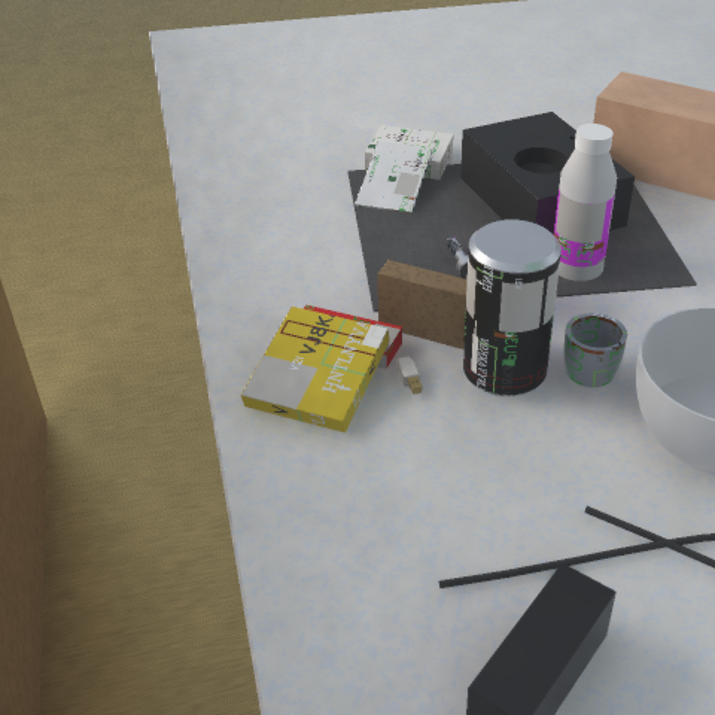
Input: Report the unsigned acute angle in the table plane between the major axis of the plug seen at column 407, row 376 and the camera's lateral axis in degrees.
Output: 75
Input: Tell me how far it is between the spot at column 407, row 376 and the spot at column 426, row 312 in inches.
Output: 2.5
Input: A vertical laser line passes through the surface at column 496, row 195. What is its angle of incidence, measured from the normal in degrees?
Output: 90
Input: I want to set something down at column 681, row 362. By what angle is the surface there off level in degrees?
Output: 66
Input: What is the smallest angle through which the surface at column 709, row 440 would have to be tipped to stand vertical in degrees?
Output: 5
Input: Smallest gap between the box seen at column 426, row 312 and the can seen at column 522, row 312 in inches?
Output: 0.3
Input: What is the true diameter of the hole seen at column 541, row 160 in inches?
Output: 2.1
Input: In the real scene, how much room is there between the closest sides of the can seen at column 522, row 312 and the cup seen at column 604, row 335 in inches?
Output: 0.4
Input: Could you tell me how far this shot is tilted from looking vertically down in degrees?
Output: 50
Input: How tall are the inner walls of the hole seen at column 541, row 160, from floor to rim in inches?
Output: 0.6
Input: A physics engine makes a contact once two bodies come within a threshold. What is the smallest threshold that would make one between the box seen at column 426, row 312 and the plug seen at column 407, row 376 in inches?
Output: 1.4
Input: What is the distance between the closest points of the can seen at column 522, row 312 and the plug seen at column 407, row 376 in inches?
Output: 1.4
